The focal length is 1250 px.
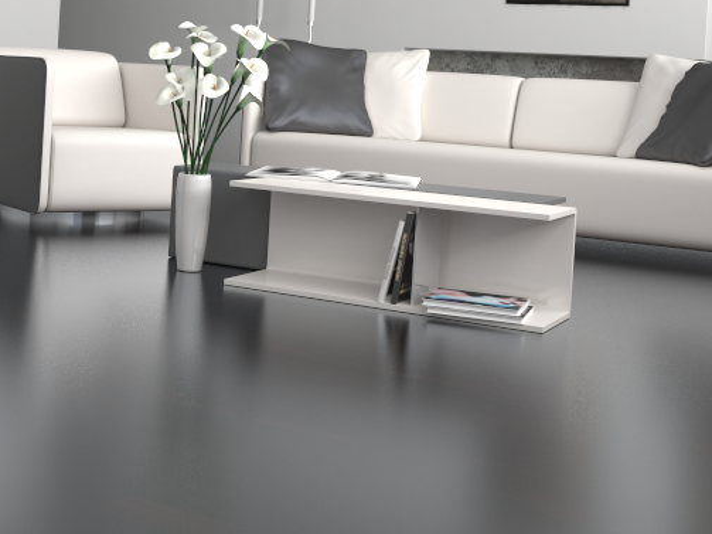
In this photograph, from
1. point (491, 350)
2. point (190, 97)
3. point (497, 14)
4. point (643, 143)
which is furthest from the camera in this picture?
point (497, 14)

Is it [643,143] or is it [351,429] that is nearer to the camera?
[351,429]

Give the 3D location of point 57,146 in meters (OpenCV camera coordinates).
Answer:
(-1.15, -0.46, 4.74)

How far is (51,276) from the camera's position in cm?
370

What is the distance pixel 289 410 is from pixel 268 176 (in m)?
1.62

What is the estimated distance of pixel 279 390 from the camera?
2.60 meters

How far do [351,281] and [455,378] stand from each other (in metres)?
1.14

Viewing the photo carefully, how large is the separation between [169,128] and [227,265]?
1308 millimetres

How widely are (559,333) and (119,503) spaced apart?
1.82 meters

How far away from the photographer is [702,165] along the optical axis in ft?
16.5

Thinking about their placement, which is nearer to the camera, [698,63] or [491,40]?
[698,63]

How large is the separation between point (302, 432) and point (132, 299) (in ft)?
4.13

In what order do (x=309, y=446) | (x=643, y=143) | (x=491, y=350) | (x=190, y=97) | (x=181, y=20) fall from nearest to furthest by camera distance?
(x=309, y=446)
(x=491, y=350)
(x=190, y=97)
(x=643, y=143)
(x=181, y=20)

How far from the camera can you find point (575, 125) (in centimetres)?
576

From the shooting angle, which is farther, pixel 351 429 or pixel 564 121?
pixel 564 121

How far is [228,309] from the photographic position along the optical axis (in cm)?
342

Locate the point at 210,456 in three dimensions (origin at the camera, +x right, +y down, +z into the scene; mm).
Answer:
(-245, 314, 2129)

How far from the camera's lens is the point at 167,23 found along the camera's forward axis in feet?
28.9

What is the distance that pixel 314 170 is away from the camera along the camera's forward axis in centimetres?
417

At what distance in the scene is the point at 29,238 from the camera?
4.44 meters

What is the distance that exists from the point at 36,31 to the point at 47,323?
4684mm

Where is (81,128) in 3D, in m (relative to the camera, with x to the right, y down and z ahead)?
(-1.10, -0.55, 4.93)

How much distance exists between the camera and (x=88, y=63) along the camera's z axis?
17.9 feet
